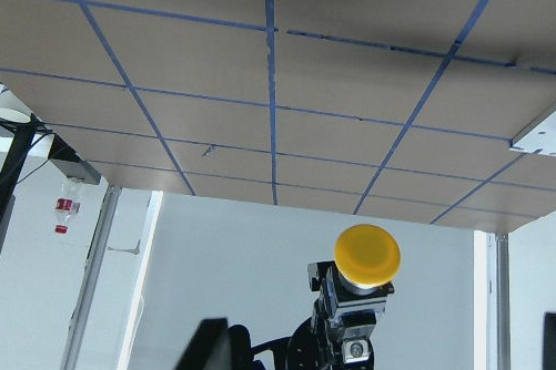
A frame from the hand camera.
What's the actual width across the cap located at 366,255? 4.7 cm
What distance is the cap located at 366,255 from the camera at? 36.5 cm
